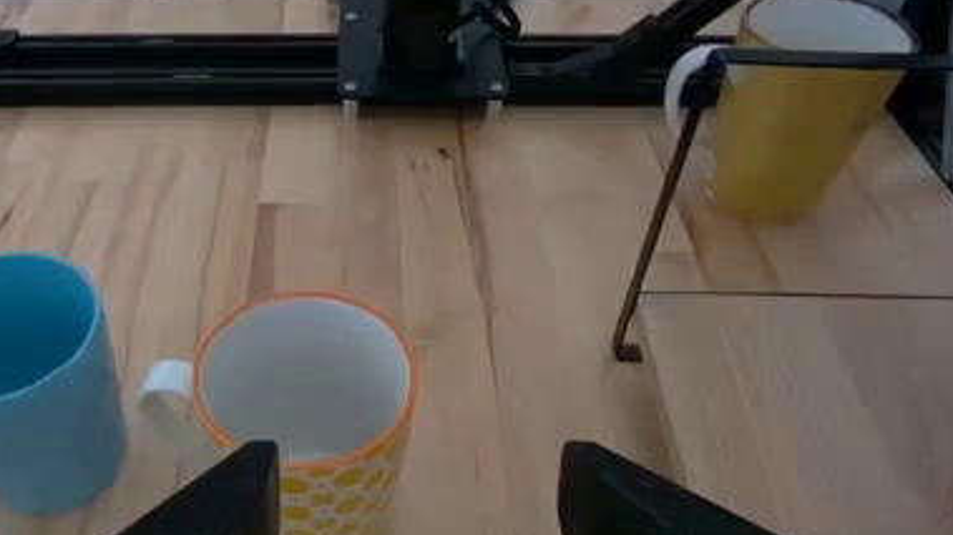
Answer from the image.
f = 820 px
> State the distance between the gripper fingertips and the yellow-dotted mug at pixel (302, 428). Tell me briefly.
235 mm away.
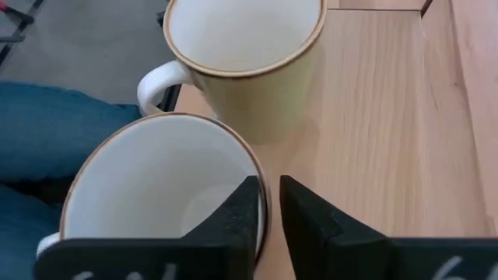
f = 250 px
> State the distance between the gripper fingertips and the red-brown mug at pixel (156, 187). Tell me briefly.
68 mm away.
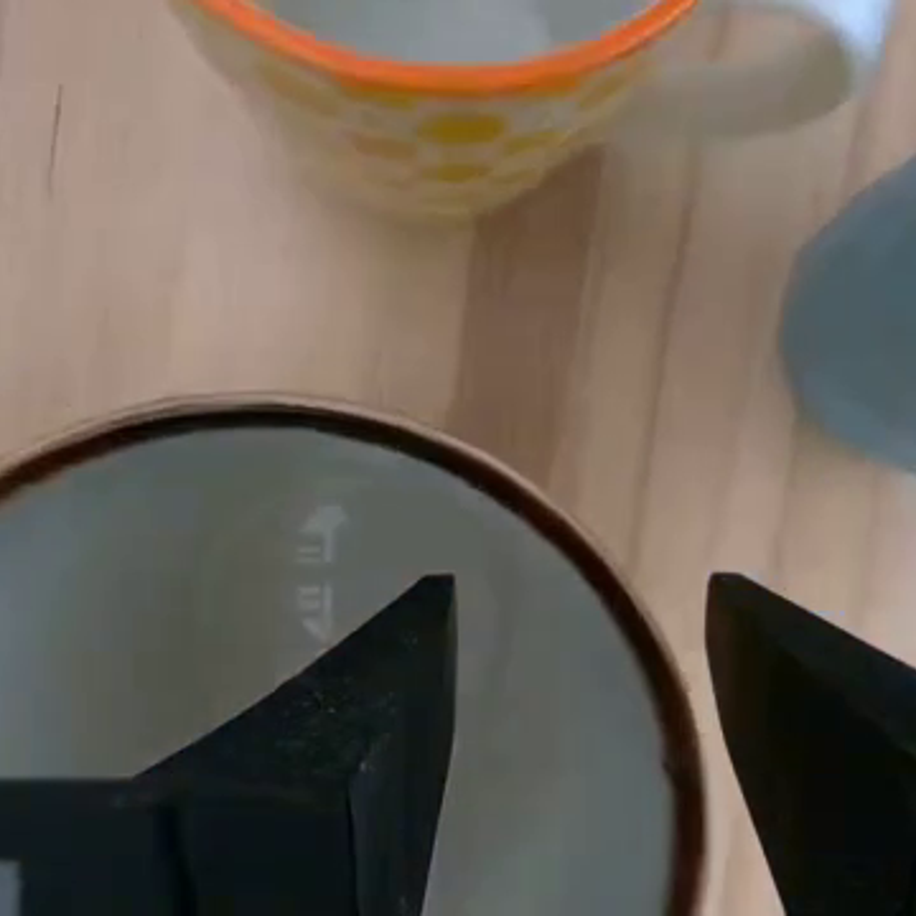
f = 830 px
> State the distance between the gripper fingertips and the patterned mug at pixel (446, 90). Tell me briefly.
65 mm away.
